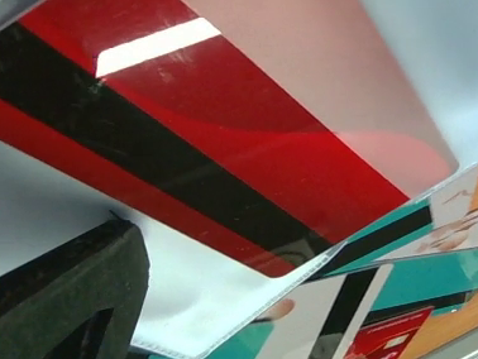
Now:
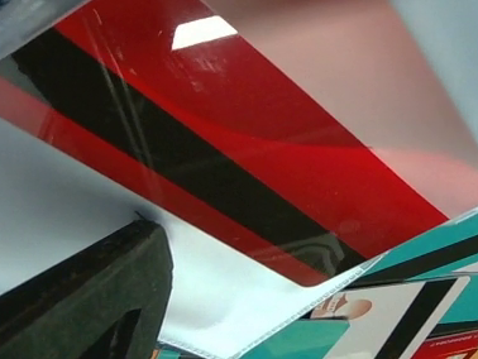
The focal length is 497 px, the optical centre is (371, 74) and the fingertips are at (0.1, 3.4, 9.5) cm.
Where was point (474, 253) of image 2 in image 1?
[392, 241]
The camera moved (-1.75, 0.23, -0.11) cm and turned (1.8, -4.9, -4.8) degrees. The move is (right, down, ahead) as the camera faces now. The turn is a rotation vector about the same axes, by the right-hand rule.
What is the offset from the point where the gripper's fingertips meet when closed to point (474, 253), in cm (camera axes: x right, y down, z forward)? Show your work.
In image 1: (392, 241)
Lens distortion: small
Without the rotation = (392, 241) rotated by (-1.8, 4.9, 4.8) degrees = (420, 263)
Disparity in x = 420 − 474 = -54 px
Pixels from centre = 420 − 371 = 49 px
Depth = (focal length × move right − pixels from centre × move ahead) / disparity = (497 × (-1.75) − 49 × (-0.11)) / (-54) = (-869.75 − (-5.39)) / (-54) = -864.36 / (-54) = 16.0 cm
Right of the camera = (x − centre x) × depth / focal length = (474 − 371) × 16.0 / 497 = 3.3 cm
Down from the camera = (y − centre y) × depth / focal length = (253 − 74) × 16.0 / 497 = 5.8 cm
Offset = (right, down, depth) − fingertips = (3.3, 5.8, 16.0) − (0.1, 3.4, 9.5) = (3.2, 2.4, 6.5) cm
If I closed now, would that point be between the fingertips? no
